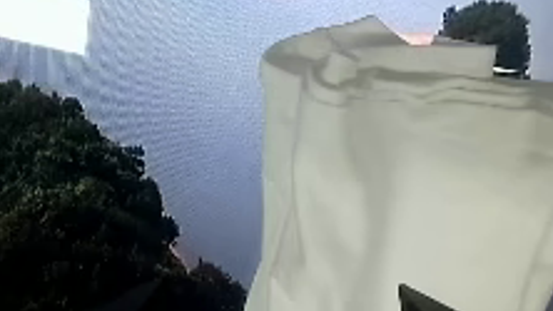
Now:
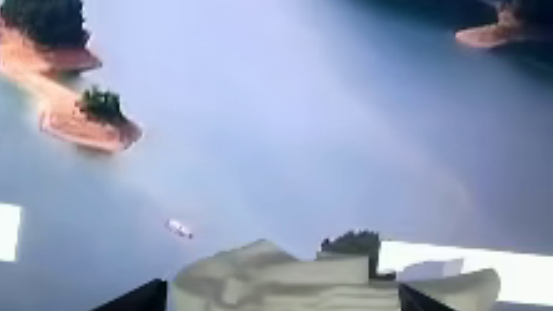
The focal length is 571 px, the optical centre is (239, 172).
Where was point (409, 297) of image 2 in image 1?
on the gripper
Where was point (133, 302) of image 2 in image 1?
on the gripper
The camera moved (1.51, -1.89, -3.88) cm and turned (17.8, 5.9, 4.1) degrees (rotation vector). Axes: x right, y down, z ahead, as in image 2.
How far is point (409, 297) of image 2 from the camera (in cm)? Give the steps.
In image 1: it moves with the camera, so can't triangulate
Depth by eye ≈ 15.3 cm
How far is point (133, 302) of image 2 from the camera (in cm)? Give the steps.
In image 1: it moves with the camera, so can't triangulate
Depth by eye ≈ 14.3 cm
